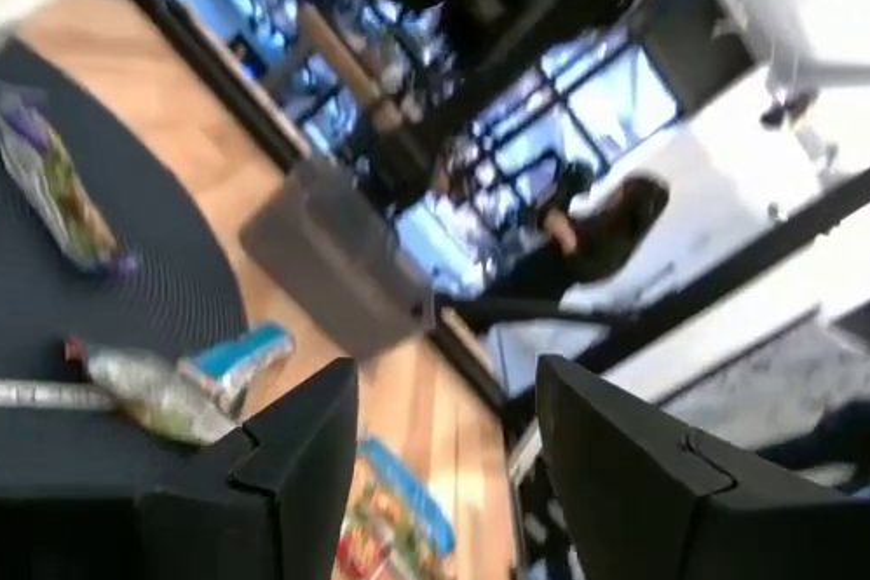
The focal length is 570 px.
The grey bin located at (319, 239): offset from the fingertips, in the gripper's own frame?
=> Go 83 mm left, 79 mm down and 397 mm forward.
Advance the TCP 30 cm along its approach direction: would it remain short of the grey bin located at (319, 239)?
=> Yes
